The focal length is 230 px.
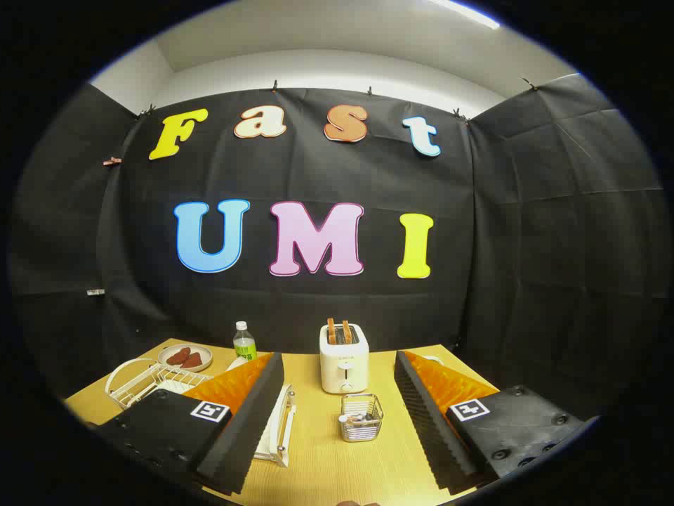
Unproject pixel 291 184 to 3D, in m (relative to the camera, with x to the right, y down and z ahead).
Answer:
(-0.174, -0.297, 0.824)

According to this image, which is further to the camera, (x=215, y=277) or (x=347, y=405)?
(x=215, y=277)

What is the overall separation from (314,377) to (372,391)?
178mm

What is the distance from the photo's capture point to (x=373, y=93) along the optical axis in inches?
37.59

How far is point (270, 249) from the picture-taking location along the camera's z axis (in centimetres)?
79.6

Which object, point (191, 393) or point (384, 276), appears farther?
point (384, 276)

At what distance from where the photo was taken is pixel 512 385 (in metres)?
0.600

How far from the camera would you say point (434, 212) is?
3.043ft

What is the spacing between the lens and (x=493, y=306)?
0.832 meters

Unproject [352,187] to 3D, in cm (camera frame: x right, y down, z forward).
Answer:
(6.0, -29.2, 86.8)

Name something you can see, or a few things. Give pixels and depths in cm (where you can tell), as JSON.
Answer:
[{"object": "white toaster", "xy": [345, 359], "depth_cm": 46.7}, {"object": "white wire dish rack", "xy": [144, 383]}, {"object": "wooden table", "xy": [324, 457]}, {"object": "small green-labelled bottle", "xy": [244, 342], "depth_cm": 51.9}, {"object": "pale spoon handle", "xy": [352, 419]}]

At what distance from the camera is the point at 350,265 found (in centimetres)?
84.3

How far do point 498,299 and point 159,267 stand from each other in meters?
1.446

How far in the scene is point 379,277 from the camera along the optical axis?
866mm

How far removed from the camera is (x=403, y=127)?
3.067 ft

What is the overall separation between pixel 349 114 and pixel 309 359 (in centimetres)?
118.0

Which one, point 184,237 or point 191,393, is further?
point 184,237

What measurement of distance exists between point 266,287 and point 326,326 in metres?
0.286
